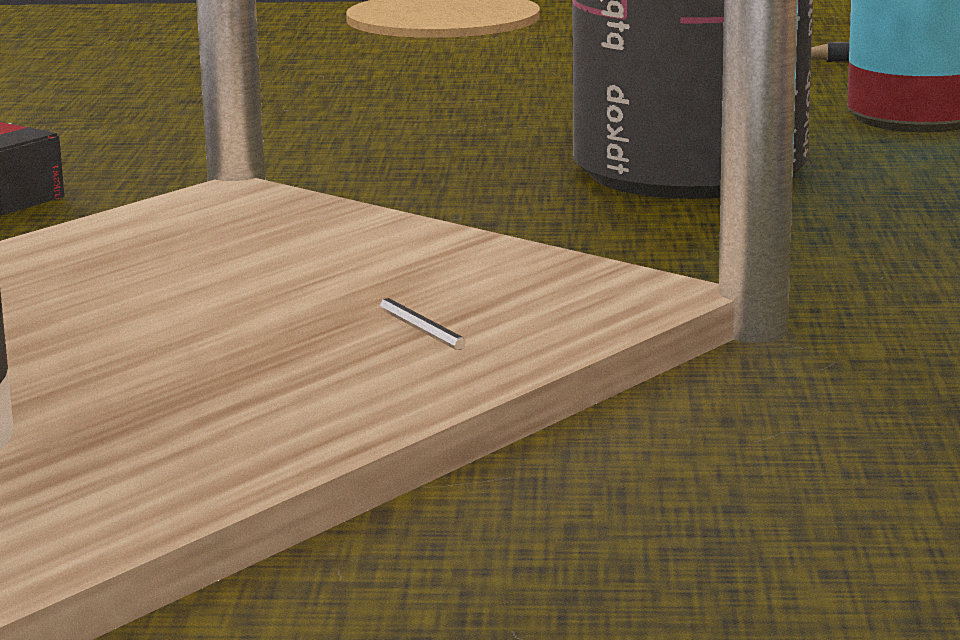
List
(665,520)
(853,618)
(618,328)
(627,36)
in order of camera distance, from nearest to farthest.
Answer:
1. (853,618)
2. (665,520)
3. (618,328)
4. (627,36)

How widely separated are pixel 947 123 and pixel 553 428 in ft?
1.060

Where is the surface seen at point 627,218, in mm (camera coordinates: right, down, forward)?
(48, -33, 690)

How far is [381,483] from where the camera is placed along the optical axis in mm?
477

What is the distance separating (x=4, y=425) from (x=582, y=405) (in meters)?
0.142

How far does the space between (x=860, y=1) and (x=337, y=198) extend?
9.07 inches

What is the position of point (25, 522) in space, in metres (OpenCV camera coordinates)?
(-0.095, 0.043, 0.445)

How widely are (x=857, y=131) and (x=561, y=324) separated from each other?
273mm

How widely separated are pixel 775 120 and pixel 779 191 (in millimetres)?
20

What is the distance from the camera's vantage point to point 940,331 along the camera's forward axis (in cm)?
58.1

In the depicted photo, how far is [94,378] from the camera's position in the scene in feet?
1.726

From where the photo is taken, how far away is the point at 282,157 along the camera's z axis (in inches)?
30.40

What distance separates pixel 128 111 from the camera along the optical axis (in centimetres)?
84.5

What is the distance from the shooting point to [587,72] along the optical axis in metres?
0.713

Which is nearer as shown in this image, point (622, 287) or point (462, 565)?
point (462, 565)

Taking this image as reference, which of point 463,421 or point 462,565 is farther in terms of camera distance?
point 463,421

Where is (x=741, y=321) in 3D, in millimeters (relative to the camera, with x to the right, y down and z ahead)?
(71, 0, 574)

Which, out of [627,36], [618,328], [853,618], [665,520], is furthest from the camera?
[627,36]

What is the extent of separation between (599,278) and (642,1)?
132 millimetres

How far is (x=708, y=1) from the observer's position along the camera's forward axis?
68.2 centimetres

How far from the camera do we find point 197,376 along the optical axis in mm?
526

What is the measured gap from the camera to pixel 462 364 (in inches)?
20.90

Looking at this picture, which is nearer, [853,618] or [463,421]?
[853,618]
